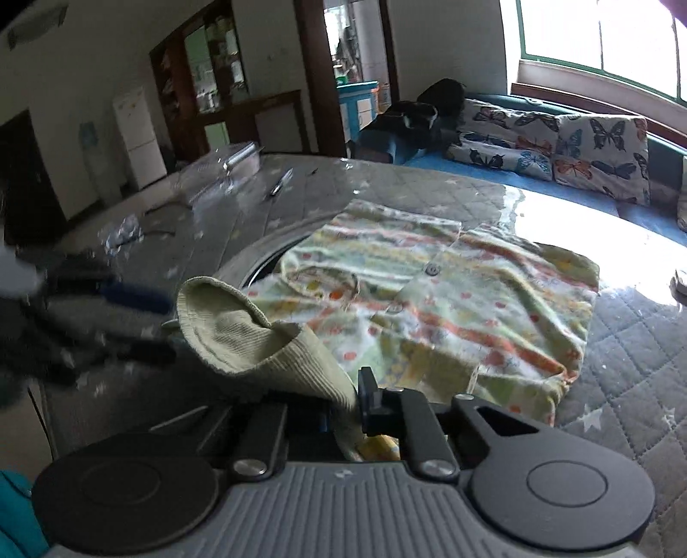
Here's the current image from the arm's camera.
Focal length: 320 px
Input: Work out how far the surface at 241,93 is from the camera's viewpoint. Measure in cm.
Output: 256.6 cm.
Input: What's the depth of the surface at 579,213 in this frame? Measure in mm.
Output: 384 mm.
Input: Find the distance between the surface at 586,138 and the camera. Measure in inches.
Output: 45.3 in.
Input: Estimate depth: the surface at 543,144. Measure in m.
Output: 1.317 m.
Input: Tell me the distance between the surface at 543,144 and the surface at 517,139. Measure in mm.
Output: 153 mm.
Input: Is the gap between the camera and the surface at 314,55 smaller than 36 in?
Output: No.
